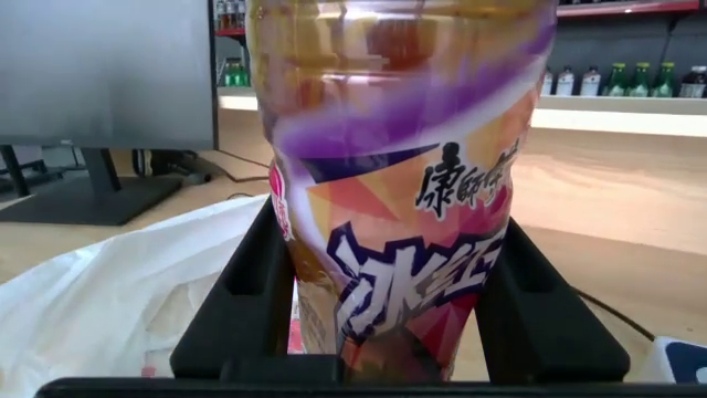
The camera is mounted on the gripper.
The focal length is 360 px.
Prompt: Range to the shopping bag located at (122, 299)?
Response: I'd estimate 12.5 in.

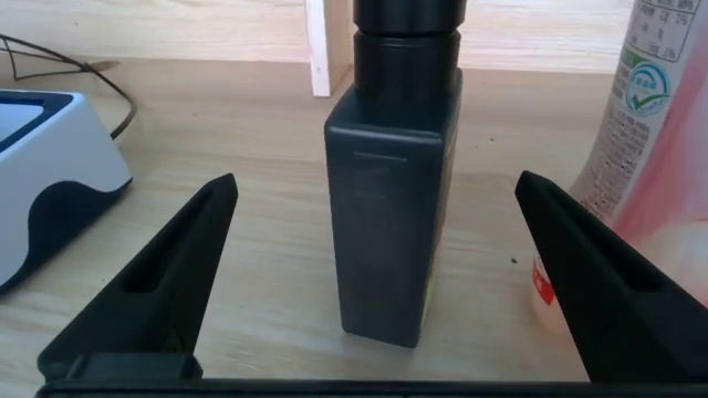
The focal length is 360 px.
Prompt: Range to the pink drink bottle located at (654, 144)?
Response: I'd estimate 3.8 in.

